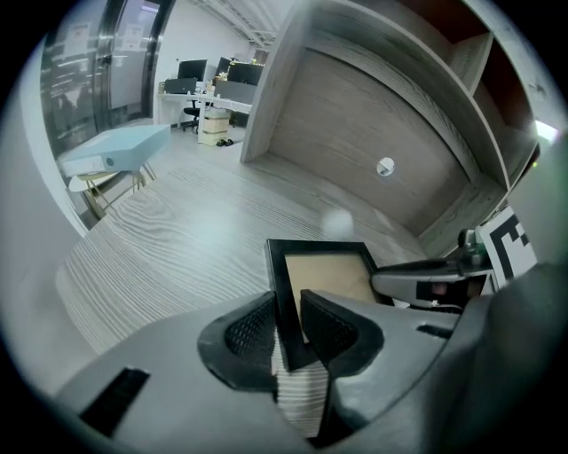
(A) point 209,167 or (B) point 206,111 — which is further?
(B) point 206,111

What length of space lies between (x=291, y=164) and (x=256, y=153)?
0.098 m

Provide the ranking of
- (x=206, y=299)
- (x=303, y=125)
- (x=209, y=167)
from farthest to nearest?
(x=303, y=125) > (x=209, y=167) > (x=206, y=299)

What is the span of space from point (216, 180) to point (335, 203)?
0.227 m

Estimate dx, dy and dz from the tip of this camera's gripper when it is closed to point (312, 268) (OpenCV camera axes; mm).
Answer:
(23, -6, 35)

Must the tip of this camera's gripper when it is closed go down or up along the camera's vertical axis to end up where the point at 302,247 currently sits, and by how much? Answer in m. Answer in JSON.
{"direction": "up", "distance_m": 0.029}

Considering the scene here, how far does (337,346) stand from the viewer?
6.4cm

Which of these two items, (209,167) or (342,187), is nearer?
(209,167)

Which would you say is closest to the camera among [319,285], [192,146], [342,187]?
[319,285]

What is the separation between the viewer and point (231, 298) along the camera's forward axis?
9.9 cm

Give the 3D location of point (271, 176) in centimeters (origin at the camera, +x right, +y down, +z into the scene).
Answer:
(-2.8, -9.8, 25.0)

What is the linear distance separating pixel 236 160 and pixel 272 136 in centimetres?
13.9

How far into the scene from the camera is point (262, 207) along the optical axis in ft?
0.601

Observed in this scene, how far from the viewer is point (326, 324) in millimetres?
78

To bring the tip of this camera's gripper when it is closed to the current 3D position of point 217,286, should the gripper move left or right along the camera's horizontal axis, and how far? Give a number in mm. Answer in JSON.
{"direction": "left", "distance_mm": 65}

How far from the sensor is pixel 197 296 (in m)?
0.089

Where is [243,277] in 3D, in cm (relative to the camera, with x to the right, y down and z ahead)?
(-3.8, 4.7, 11.5)

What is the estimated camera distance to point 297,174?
302mm

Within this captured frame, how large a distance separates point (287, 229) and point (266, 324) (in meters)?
0.111

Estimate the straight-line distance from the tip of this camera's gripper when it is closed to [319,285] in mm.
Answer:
42

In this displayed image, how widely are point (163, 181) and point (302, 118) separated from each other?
31.6 centimetres

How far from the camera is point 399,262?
8.89 inches

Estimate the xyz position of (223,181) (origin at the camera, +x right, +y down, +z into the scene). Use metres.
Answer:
(-0.096, -0.070, 0.190)

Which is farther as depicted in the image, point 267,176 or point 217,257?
point 267,176

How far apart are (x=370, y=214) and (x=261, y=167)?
0.954 feet

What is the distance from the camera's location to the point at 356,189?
13.96 inches

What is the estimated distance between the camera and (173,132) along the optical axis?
189.0 centimetres
